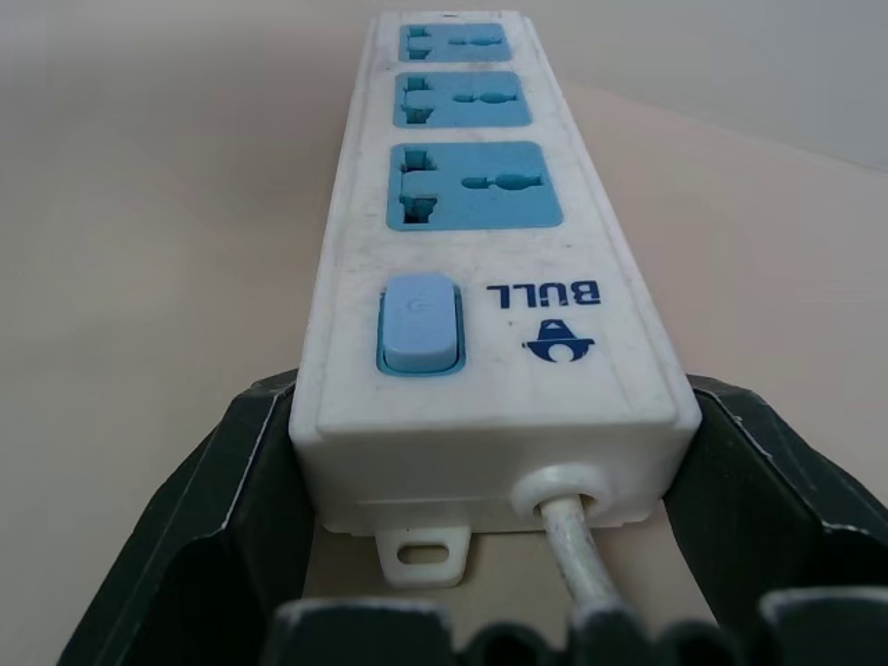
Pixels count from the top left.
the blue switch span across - 11 millimetres
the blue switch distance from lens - 82 millimetres
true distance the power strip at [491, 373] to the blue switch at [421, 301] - 15 millimetres
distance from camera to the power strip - 76 millimetres
